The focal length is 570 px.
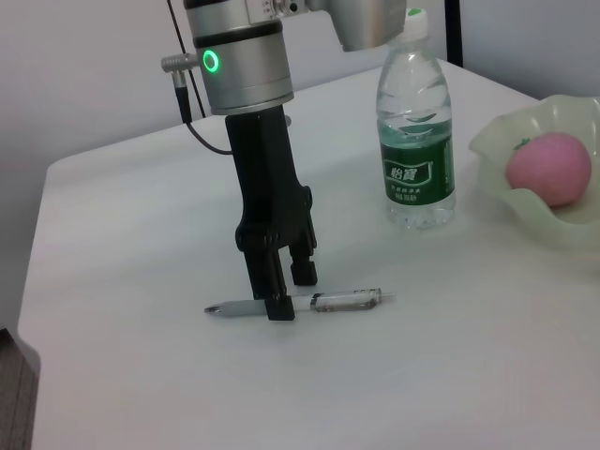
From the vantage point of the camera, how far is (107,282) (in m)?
0.518

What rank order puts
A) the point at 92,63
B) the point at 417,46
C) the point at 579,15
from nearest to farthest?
the point at 417,46 → the point at 579,15 → the point at 92,63

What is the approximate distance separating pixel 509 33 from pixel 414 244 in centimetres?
43.7

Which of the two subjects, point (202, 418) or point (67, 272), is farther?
point (67, 272)

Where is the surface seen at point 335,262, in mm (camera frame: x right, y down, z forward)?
(24, 30, 482)

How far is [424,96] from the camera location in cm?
43.1

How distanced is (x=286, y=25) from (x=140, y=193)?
13.62 inches

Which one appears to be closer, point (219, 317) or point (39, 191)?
point (219, 317)

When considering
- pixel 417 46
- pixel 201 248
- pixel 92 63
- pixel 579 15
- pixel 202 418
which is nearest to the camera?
pixel 202 418

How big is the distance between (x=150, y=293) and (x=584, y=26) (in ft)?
1.757

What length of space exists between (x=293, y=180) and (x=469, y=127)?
0.339m

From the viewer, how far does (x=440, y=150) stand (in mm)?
449

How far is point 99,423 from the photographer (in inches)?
14.80

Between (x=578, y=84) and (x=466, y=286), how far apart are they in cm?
37.6

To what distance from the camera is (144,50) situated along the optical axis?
78.8 centimetres

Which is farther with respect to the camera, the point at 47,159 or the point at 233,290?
the point at 47,159

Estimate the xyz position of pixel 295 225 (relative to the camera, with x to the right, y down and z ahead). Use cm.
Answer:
(-0.8, -0.1, 40.5)

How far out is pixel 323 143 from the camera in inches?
27.26

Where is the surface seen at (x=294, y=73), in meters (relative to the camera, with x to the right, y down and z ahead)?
(-0.018, -0.234, 0.872)

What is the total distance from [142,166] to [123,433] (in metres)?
0.433

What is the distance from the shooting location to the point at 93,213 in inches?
25.32

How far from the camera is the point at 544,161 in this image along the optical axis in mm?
457

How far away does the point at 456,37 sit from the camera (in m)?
0.902
